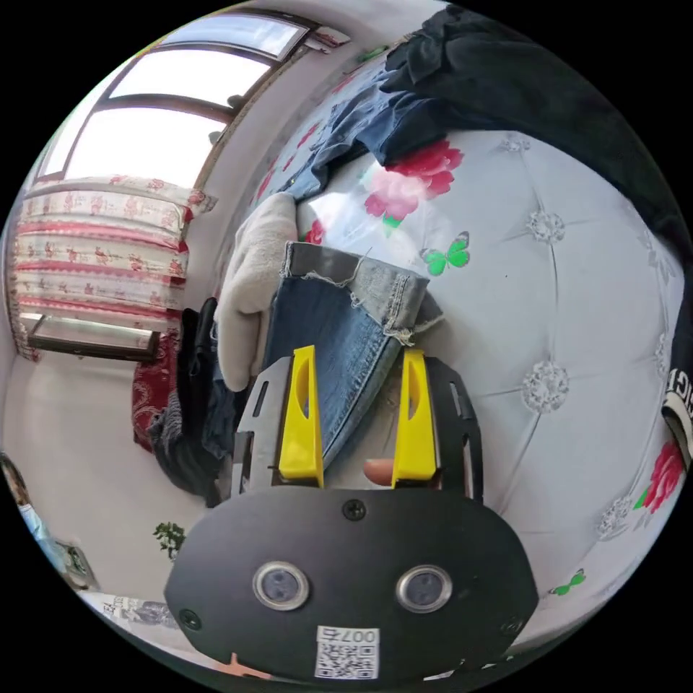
Input: If you measured straight from point 415,481 to point 291,432 with a ruler, what would you get?
Options: 1.9 inches | 3.7 inches | 5.2 inches | 2.7 inches
Output: 1.9 inches
Input: Please tell me the depth of point 341,527 as seen from the camera.
Options: 2.8 inches | 1.6 inches
Output: 1.6 inches
Input: Depth estimate for point 447,437, please.
Options: 1.4 inches | 0.7 inches | 5.1 inches | 2.7 inches
Output: 2.7 inches
